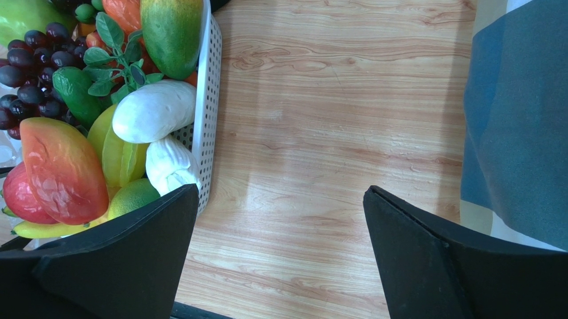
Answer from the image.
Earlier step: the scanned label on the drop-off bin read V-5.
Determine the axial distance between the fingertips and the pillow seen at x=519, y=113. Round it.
around 0.07 metres
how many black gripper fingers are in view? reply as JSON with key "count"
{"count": 2}
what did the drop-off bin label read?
The drop-off bin label read V-5.
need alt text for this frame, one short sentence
A wrist camera view of a white basket full of colorful fruit and vegetables on a wood-grain surface, with blue fabric on the right.
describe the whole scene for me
A white perforated basket piled with fruit and vegetables, including dark grapes, sits at the left on a light wood-grain surface. A blue and cream fabric item runs along the right edge, and the middle is clear. Two black gripper fingers reach in from the bottom corners.
